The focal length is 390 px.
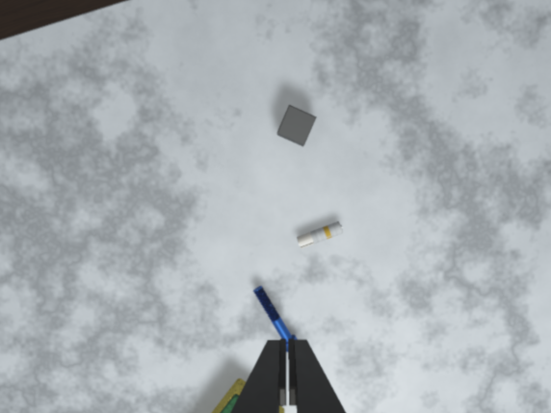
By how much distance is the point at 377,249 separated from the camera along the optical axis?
0.433 metres

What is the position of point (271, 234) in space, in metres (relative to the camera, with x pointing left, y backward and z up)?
(0.004, -0.434, -0.032)

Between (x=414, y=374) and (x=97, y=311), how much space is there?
373 mm

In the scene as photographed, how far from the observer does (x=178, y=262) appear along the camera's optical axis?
0.440m

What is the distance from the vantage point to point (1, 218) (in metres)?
0.440

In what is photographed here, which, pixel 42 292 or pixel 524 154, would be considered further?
pixel 42 292

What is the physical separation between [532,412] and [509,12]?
1.507 feet

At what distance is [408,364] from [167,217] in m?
0.326

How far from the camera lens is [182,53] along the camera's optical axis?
0.419m

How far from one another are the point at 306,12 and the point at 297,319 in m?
0.337

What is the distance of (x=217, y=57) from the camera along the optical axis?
1.373 ft

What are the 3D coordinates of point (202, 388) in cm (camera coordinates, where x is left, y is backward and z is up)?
(8.4, -45.3, -21.3)

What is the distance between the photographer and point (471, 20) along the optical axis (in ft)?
1.339

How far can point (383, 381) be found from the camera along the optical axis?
1.466ft

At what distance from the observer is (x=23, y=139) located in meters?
0.431
